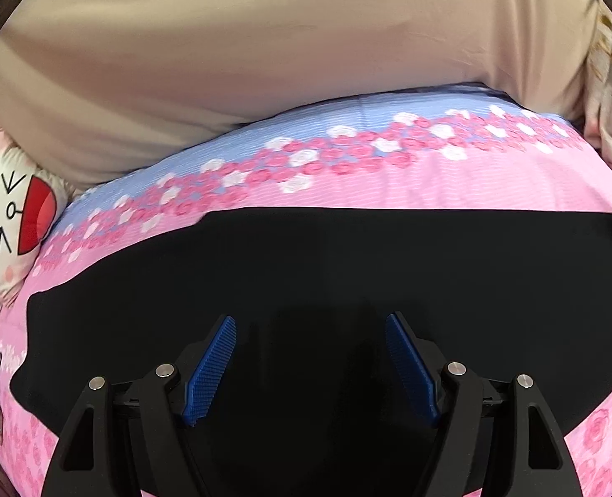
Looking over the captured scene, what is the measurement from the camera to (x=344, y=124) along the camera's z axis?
0.34 meters

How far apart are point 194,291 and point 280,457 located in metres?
0.13

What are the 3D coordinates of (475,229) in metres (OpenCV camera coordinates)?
(0.131, -0.015, 0.168)

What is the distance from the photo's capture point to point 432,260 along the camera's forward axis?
0.16 metres

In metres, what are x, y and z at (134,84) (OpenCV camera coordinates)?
(-0.250, -0.239, 0.255)

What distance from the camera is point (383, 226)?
18.0 cm

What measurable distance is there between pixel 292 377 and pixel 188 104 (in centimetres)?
38.6

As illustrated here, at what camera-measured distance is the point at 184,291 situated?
175 mm

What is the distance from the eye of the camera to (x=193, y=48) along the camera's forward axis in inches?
8.79

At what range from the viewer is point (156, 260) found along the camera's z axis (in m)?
0.20

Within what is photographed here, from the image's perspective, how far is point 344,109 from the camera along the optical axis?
0.36m

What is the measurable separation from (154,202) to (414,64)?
437 millimetres

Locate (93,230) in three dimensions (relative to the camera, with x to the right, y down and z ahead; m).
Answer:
(-0.369, -0.033, 0.333)

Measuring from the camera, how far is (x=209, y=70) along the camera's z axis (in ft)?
0.86

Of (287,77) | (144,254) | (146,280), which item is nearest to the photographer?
(146,280)

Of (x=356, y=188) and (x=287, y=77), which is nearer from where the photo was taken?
(x=356, y=188)

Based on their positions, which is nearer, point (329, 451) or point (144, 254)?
point (329, 451)

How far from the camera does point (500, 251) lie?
15.2 cm

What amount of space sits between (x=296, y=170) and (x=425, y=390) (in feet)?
0.87

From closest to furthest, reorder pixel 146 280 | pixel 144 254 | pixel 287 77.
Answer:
pixel 146 280 < pixel 144 254 < pixel 287 77

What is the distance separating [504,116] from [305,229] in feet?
1.37

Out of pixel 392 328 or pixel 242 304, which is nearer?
pixel 392 328

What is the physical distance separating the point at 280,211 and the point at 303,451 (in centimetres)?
17.0
